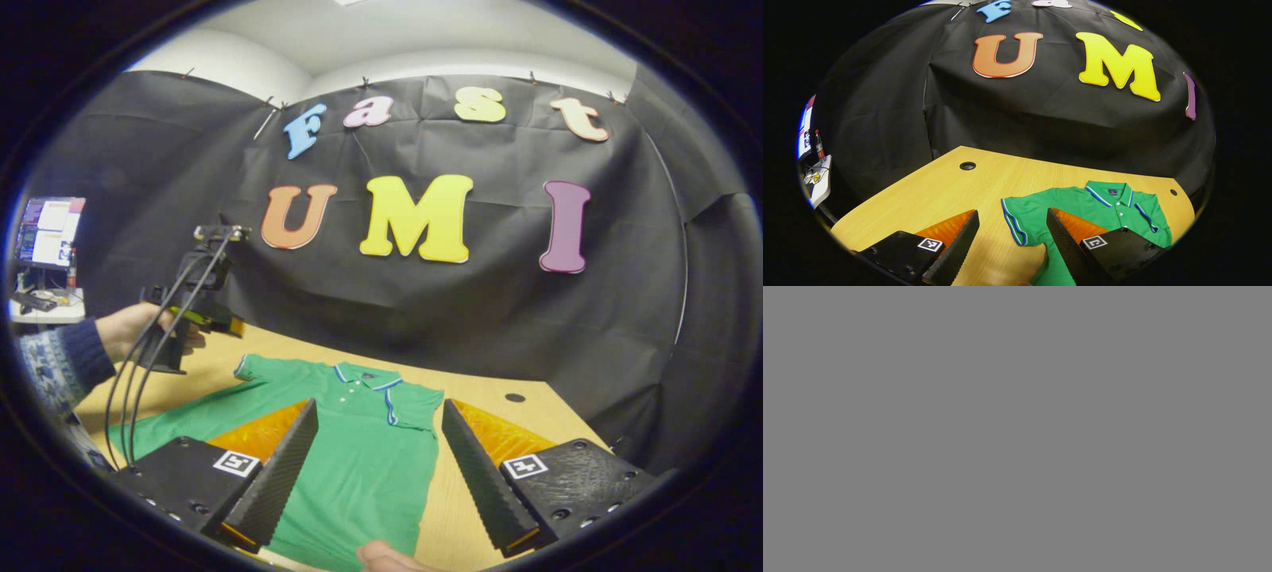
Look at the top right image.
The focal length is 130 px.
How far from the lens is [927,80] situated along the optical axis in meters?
0.479

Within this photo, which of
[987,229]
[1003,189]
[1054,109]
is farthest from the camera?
[1054,109]

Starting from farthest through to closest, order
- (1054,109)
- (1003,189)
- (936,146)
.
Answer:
(936,146) > (1054,109) > (1003,189)

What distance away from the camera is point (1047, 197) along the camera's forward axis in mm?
268

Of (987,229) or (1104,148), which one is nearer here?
(987,229)

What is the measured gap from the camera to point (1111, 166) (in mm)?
424

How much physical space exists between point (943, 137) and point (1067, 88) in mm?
659

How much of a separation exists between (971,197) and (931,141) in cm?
56.1

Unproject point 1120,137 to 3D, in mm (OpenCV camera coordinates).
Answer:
(395, -34, 366)

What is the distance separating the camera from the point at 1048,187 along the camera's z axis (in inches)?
12.38

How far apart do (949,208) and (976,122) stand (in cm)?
42.3

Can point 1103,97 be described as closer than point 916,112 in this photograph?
Yes

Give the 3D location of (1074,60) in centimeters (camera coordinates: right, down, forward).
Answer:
(20.4, -34.7, 32.5)

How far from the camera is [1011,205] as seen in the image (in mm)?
244

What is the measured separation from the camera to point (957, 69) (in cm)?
44.5

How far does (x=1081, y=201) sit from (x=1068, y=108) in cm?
33.6

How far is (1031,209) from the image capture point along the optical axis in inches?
9.24

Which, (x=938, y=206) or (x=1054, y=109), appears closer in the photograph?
(x=938, y=206)

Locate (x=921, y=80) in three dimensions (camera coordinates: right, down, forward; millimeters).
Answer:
(-508, -392, 454)

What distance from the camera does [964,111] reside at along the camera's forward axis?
53.0 centimetres

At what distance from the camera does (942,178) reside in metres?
0.312

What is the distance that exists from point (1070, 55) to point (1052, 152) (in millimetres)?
438

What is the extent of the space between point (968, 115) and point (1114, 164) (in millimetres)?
688
